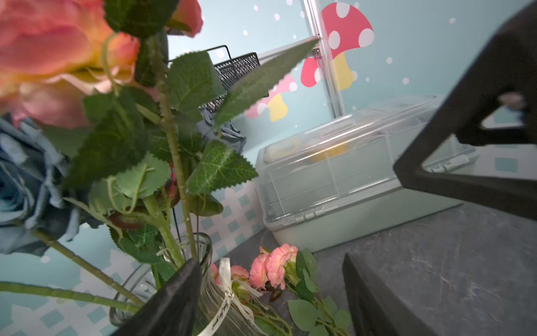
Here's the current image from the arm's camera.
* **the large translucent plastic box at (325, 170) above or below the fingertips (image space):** above
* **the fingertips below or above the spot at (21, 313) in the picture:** above
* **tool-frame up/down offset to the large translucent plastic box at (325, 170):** down by 82 mm
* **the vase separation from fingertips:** 133 mm
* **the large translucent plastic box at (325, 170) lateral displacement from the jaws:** right by 101 mm
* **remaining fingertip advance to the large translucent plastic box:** 243 mm
